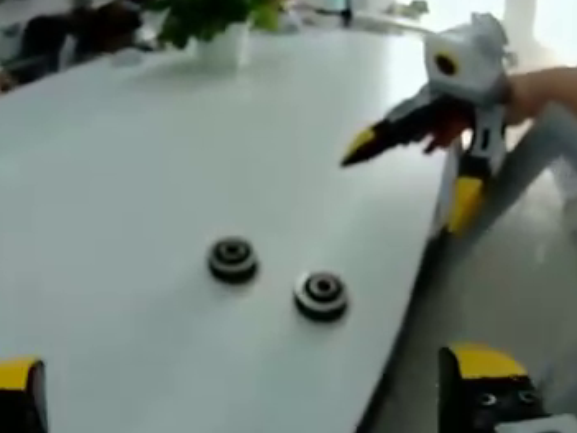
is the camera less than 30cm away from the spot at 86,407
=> yes
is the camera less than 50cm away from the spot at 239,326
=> yes
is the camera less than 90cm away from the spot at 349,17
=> no
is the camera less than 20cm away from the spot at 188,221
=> no
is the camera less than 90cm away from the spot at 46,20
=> no
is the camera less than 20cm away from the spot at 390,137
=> no
